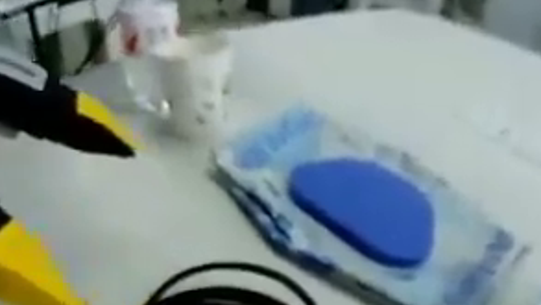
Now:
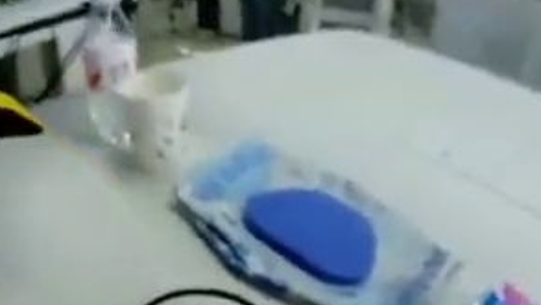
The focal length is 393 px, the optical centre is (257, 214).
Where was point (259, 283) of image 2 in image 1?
[303, 260]
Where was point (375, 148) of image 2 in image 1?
[432, 123]
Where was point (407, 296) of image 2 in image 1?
[470, 282]
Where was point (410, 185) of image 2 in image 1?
[470, 162]
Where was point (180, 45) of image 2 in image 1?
[227, 26]
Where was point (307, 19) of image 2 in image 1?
[356, 1]
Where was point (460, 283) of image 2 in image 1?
[527, 270]
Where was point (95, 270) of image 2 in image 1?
[119, 240]
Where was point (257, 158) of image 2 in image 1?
[304, 123]
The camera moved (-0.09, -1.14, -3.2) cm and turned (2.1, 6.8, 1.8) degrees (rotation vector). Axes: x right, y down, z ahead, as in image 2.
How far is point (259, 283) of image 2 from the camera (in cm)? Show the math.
Same point in image 1: (303, 260)
Lens distortion: small
Corrected for the turn = (303, 260) rotated by (-2.1, -6.8, -1.8) degrees = (258, 274)
Shift in y = 274 - 283 = -9 px, too small to triangulate
Estimated depth: about 26.0 cm
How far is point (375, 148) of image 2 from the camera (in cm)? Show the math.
Same point in image 1: (432, 123)
Lens distortion: too large to triangulate
Estimated depth: about 42.5 cm
